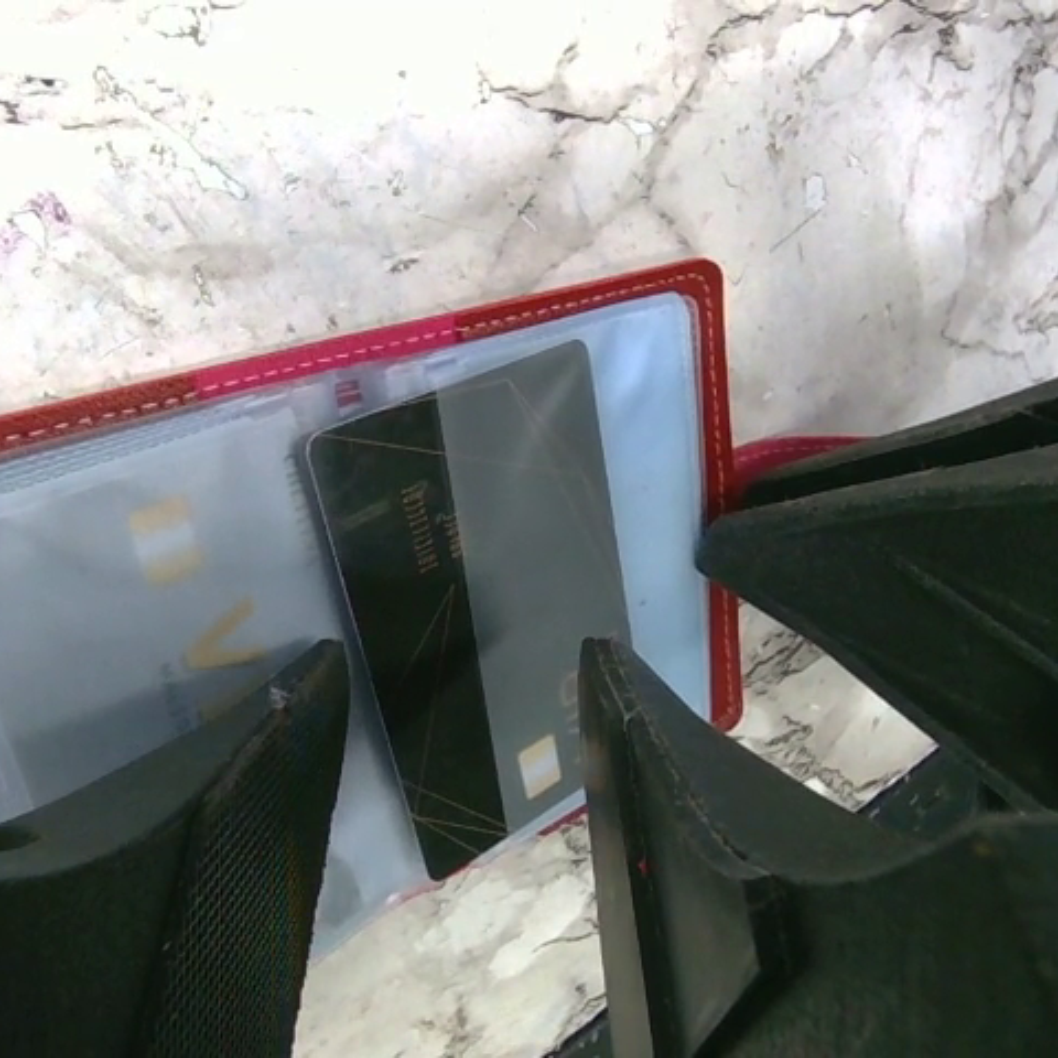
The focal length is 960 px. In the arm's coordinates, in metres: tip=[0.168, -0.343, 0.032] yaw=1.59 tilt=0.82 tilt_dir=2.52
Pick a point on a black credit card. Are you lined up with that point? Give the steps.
Black credit card: at (457, 479)
Going straight down, the gripper lands at: (426, 638)
Gap right in the image ≈ 0.006 m
Gap up in the image ≈ 0.026 m
Image right, in the arm's axes = (cos(yaw), sin(yaw)) = (cos(1.59), sin(1.59)) = (-0.019, 1.000)
Image up, in the arm's axes = (-sin(yaw), cos(yaw)) = (-1.000, -0.019)
Move = gap right × image right + gap up × image up = 0.006 × (-0.019, 1.000) + 0.026 × (-1.000, -0.019) = (-0.026, 0.006) m
Goal = tip + move = (0.168, -0.343) + (-0.026, 0.006) = (0.142, -0.337) m
Distance to move = √((-0.026)² + 0.006²) = 0.027 m
Lined up (within 0.02 m)? 0.027 ≥ 0.02, so no
